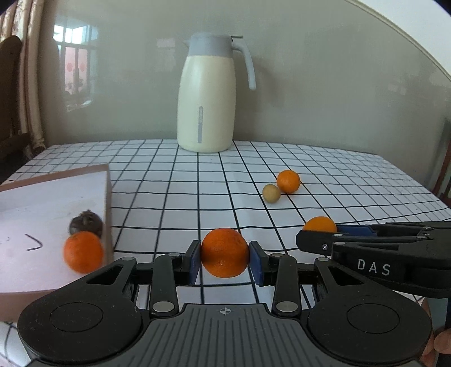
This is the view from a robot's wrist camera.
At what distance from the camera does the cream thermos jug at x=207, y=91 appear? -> ~39.5 cm.
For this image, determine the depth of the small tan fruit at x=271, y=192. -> ~29.8 cm.
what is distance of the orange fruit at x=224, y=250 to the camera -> ~13.3 cm.
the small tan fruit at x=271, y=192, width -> ~2.8 cm.
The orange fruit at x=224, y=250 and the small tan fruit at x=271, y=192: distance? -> ~18.1 cm.
